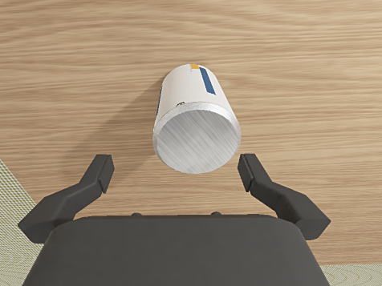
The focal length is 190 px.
Question: what is distance of the point at 340,241 to the camera
Give it in cm.
Answer: By my estimate, the point at 340,241 is 51.0 cm from the camera.

Question: Which is further off, the point at 261,209 or the can seen at 194,122?
Answer: Between the point at 261,209 and the can seen at 194,122, the object deeper in the scene is the point at 261,209.

Question: Which is at less depth: the point at 66,148 or the point at 379,207?
Answer: Checking the point at 66,148 against the point at 379,207, the one with less depth is the point at 66,148.

Question: Give me the difference in range between the point at 131,194 and the point at 365,84, the first being farther. Give it in cm.
Answer: Depth-wise, the point at 131,194 exceeds the point at 365,84 by 10.4 cm.

Question: What's the depth to the point at 197,212? Give it in cm.
Answer: The point at 197,212 appears at a camera distance of 40.6 cm.

